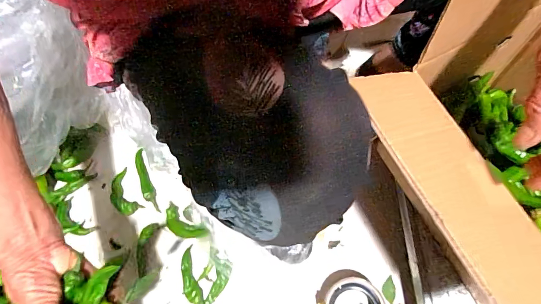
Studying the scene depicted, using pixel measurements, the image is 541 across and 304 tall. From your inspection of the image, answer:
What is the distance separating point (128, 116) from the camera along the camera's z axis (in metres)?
0.558

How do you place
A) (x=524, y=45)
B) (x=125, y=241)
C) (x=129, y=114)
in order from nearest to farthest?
(x=524, y=45), (x=129, y=114), (x=125, y=241)

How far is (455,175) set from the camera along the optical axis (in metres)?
0.270

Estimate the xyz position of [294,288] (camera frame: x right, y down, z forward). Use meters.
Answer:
(0.039, 0.214, 0.556)

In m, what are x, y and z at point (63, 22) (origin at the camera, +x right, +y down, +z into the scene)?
(-0.333, -0.210, 0.588)

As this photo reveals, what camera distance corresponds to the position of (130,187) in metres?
0.653

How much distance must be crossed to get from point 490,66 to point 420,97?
188 millimetres

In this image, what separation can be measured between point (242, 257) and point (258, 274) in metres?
0.038

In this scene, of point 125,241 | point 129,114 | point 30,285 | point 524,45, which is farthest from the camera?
point 125,241

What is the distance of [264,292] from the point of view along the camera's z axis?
560mm

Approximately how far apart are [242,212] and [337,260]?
0.420 meters

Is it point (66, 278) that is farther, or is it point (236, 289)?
point (236, 289)

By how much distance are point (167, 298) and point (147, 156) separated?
255mm

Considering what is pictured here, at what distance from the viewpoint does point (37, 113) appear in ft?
1.851

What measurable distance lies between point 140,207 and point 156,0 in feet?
1.405

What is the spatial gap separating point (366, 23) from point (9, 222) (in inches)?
17.48

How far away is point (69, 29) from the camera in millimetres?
598

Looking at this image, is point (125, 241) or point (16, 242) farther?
point (125, 241)

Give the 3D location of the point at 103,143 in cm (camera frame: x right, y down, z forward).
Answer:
(-31.6, -1.6, 69.0)

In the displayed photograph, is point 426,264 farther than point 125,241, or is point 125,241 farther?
point 125,241

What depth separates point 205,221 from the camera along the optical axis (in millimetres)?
583

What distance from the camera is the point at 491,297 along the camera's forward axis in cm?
21.9

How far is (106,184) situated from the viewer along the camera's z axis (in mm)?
663
